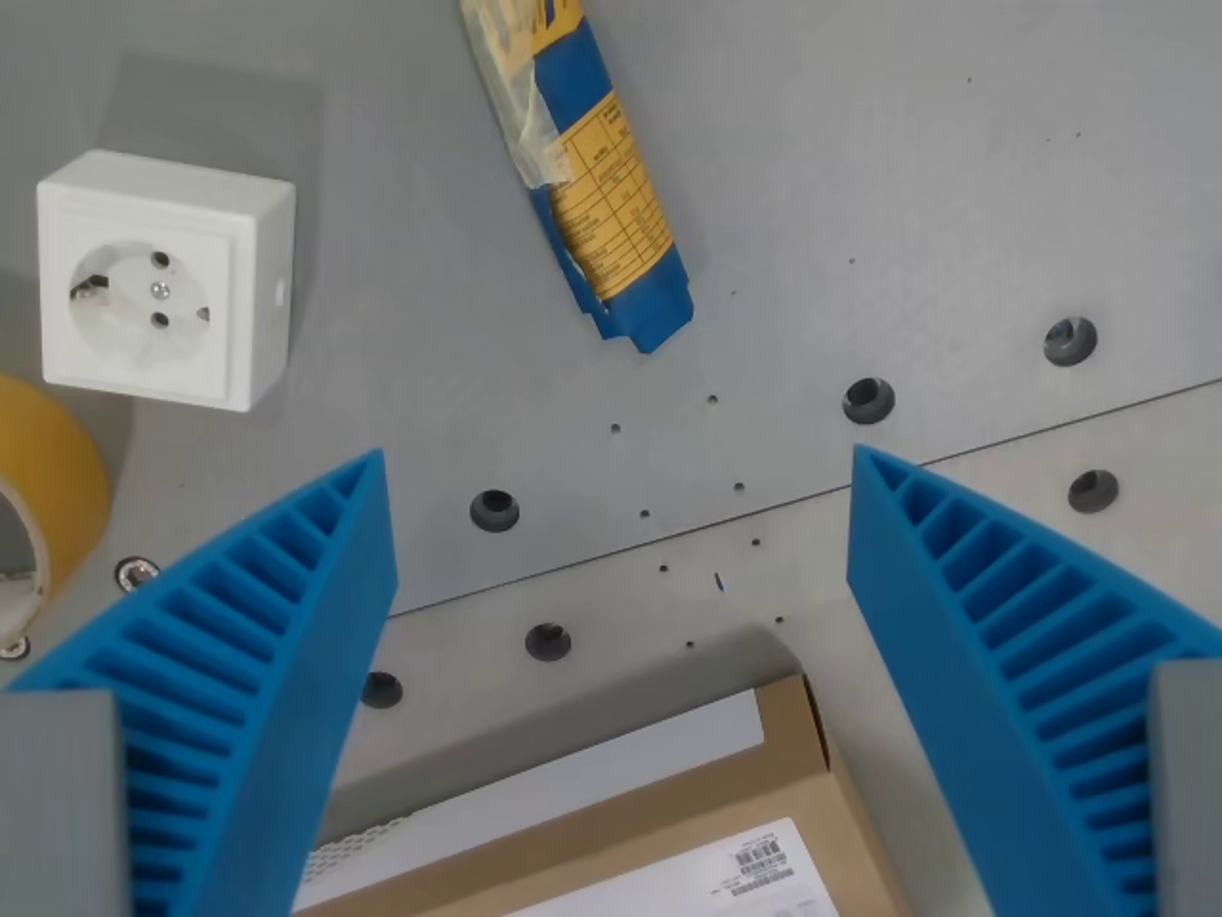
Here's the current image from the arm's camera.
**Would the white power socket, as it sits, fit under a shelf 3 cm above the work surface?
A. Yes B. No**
B. No

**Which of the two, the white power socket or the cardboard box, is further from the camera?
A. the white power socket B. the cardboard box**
B. the cardboard box

